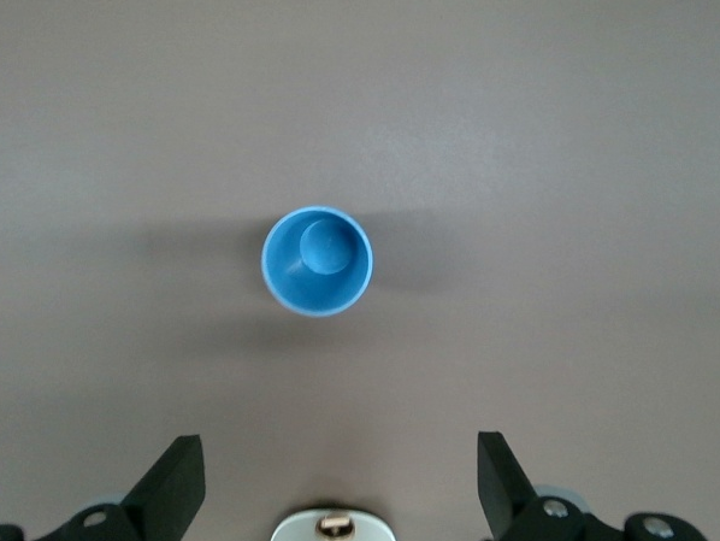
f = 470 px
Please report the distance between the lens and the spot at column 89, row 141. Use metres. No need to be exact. 0.43
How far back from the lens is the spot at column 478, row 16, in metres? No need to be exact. 0.41
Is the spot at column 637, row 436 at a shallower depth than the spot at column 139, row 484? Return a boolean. false
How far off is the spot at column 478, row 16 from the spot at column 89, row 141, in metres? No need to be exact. 0.37
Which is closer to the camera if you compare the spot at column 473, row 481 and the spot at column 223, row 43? spot at column 223, row 43
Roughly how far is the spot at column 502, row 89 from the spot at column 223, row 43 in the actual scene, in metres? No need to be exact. 0.26
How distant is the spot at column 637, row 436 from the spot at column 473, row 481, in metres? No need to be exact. 0.18
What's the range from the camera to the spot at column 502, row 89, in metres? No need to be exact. 0.42
